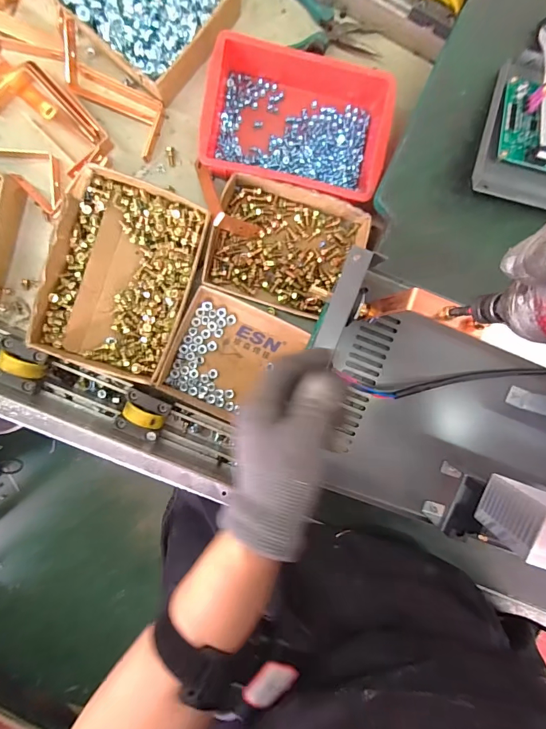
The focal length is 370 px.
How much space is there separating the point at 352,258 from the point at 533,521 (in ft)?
0.841

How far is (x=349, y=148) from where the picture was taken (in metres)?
0.457

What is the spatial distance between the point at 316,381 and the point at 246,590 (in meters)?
0.142

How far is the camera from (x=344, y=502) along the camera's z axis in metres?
0.441

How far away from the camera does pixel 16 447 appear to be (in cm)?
118.8

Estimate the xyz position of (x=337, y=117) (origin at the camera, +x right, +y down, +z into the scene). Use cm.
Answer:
(7.8, -29.9, 45.3)

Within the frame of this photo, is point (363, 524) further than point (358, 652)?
Yes

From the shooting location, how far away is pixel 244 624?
0.245 meters

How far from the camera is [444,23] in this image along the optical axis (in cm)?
40.8

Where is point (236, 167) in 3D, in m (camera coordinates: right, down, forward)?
(-0.041, -0.221, 0.421)

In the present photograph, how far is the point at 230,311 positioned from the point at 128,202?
0.555ft

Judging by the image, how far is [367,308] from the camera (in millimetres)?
358

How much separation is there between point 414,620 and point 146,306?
0.410 metres

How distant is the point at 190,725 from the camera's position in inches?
9.14

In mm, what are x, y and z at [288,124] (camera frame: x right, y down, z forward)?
(19, -289, 452)

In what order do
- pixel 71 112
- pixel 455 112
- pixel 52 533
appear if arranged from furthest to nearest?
pixel 52 533 → pixel 71 112 → pixel 455 112

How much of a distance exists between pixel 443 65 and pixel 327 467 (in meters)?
0.435

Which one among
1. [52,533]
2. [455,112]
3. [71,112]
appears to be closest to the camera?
[455,112]

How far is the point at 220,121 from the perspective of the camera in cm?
44.4

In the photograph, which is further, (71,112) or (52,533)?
(52,533)

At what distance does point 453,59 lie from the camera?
1.253 ft

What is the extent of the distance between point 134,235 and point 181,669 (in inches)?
16.20

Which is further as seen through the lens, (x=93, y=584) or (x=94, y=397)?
(x=93, y=584)
